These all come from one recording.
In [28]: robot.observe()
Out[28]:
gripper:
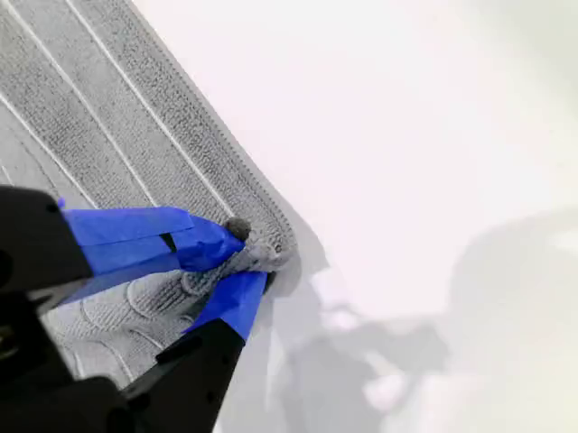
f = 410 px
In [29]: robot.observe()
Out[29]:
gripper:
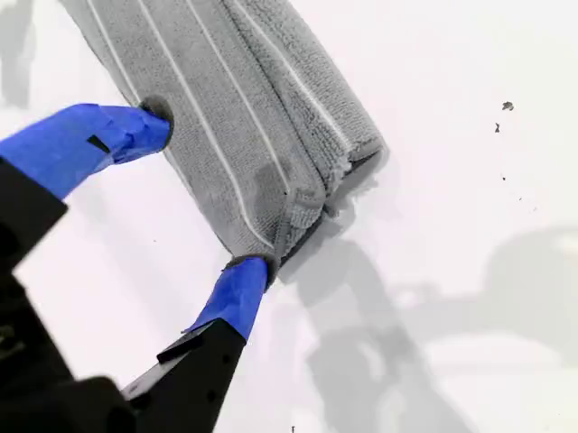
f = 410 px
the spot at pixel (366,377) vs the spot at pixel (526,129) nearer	the spot at pixel (526,129)
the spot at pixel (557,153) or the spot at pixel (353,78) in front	the spot at pixel (557,153)
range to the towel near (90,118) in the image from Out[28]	174 mm
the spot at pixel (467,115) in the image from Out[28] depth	162 mm
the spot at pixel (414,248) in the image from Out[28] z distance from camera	163 mm
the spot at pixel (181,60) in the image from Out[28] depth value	177 mm
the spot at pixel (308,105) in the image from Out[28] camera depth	170 mm
